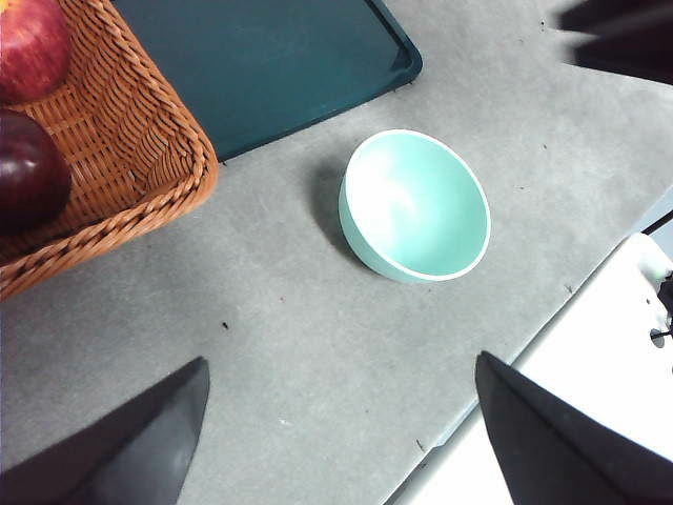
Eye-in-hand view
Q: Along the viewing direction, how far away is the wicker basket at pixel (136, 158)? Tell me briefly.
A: Approximately 31 centimetres.
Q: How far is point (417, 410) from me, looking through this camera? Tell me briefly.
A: Roughly 35 centimetres from the viewpoint.
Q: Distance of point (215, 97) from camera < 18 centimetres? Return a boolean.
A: false
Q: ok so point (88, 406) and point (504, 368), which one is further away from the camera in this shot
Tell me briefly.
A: Point (88, 406) is farther.
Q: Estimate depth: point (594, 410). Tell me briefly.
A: About 41 centimetres from the camera.
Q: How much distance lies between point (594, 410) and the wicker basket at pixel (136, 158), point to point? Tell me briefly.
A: roughly 41 centimetres
